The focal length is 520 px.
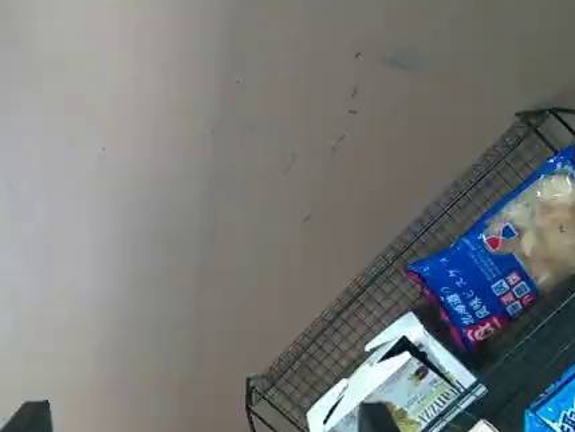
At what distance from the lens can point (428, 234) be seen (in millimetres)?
552

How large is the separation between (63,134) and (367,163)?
0.32 m

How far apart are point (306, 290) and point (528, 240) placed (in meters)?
0.22

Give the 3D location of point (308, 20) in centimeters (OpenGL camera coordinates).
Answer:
(2.0, 19.5, -52.5)

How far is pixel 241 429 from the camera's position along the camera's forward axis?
0.57 meters

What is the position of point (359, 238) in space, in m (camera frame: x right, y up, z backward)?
(0.074, -0.023, -0.551)

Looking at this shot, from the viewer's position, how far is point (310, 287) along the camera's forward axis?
554 millimetres

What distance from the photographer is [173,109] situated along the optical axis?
0.53 meters

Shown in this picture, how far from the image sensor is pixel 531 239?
1.680ft

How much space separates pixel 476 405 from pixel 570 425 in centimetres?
19.6

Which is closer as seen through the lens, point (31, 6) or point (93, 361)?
point (31, 6)

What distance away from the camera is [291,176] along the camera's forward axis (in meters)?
0.54

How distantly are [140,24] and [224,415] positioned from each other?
0.42m

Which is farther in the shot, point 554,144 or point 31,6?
point 554,144

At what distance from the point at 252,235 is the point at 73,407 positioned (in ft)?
0.92

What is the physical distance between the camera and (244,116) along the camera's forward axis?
53.1 centimetres

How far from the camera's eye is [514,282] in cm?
50.8

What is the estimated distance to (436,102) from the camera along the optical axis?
1.772 feet

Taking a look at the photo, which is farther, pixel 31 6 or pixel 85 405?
pixel 85 405

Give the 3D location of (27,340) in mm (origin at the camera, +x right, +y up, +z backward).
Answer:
(-287, -137, -544)

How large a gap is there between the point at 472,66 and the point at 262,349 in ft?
1.19
